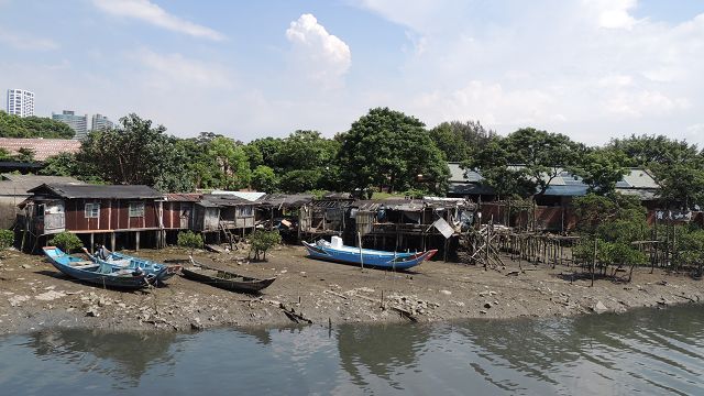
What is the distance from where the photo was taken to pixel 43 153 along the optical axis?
5428cm

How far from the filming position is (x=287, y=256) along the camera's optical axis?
3706 cm

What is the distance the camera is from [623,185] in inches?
2115

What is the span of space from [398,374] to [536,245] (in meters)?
23.6

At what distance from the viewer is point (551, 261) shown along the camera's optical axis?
40.2 m

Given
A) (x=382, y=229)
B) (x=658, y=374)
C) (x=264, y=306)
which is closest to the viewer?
(x=658, y=374)

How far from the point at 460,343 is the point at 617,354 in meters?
6.67

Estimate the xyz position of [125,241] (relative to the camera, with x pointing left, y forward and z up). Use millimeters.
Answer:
(14557, 35625, -2798)

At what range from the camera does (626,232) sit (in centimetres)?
3888

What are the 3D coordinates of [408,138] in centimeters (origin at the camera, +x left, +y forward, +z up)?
(-532, 5194, 563)

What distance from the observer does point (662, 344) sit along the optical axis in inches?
992

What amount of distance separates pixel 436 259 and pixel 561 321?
1283 centimetres

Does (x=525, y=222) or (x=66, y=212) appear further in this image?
(x=525, y=222)

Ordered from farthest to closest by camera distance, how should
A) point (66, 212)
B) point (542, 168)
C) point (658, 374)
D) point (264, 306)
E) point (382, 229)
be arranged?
point (542, 168), point (382, 229), point (66, 212), point (264, 306), point (658, 374)

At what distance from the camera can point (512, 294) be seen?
3045 centimetres

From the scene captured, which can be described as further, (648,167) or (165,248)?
(648,167)

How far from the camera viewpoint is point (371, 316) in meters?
26.1

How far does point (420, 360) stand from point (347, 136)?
3418 centimetres

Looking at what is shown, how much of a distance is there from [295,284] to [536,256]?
20.3 meters

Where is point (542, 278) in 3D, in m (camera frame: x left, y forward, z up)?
(-11.79, 34.19, -5.00)

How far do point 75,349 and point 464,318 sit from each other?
56.6ft

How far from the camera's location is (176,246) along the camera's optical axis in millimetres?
36625

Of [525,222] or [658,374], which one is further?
[525,222]
